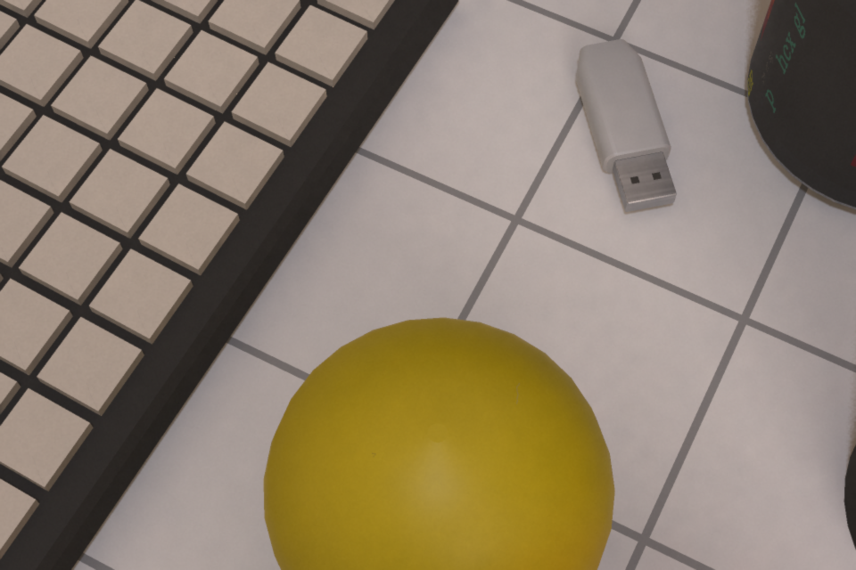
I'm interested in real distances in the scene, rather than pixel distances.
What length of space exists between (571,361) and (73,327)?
11.0 centimetres

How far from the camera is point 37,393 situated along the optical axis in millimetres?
297

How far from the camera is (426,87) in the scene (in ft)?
1.134

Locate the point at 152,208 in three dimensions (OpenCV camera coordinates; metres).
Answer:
(-0.063, -0.017, 0.316)

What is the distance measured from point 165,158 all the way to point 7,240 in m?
0.040

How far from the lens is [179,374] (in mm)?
300

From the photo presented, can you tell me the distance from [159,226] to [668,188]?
0.118m

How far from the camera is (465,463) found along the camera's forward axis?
9.23 inches

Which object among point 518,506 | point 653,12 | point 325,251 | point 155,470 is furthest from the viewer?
point 653,12

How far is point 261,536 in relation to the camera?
297mm

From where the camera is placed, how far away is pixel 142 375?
298 mm

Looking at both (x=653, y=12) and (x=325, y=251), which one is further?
(x=653, y=12)

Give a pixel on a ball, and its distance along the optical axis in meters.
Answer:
[439,458], 0.234 meters

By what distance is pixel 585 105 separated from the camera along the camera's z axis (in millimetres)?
338

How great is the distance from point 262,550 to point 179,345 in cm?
4.8

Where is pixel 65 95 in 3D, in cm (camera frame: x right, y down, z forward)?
(-8.5, -4.4, 32.6)

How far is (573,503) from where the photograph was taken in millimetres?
243

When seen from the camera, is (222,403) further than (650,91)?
No
